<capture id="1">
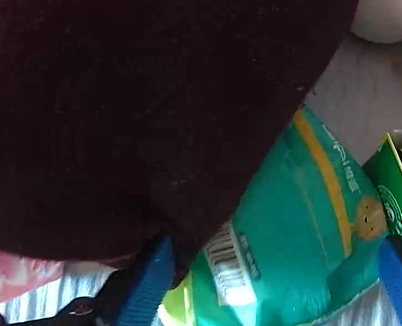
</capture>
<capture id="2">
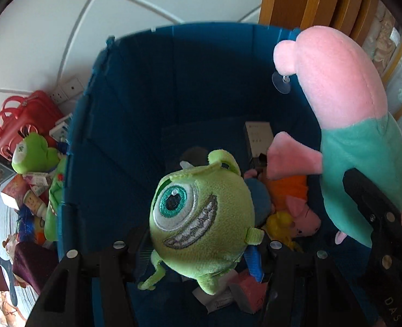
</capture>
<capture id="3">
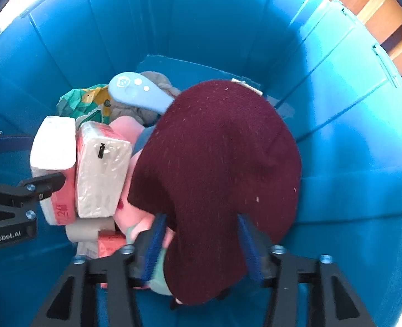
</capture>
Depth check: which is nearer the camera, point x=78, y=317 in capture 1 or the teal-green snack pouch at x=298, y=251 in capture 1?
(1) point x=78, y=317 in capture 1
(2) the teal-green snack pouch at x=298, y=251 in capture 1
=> (1)
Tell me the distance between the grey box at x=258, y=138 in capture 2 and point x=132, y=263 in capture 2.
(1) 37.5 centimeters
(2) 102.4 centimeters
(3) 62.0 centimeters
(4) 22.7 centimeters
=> (1)
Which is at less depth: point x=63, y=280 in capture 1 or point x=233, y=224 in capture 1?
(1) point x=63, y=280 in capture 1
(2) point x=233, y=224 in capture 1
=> (2)
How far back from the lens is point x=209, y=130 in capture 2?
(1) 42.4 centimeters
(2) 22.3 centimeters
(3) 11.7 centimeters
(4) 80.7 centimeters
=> (1)
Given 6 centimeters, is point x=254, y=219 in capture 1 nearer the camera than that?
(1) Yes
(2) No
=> (2)
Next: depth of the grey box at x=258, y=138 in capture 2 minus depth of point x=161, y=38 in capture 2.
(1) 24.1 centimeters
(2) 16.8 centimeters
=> (2)
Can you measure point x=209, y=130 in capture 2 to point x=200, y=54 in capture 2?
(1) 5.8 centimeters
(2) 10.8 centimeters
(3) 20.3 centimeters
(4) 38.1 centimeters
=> (3)
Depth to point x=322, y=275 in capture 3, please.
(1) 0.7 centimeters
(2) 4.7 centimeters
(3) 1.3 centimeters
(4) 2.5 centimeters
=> (2)
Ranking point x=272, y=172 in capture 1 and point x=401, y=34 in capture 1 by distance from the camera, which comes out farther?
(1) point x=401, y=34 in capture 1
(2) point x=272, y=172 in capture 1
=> (1)
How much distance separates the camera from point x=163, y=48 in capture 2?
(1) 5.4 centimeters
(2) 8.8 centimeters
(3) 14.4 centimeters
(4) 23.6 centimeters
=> (4)
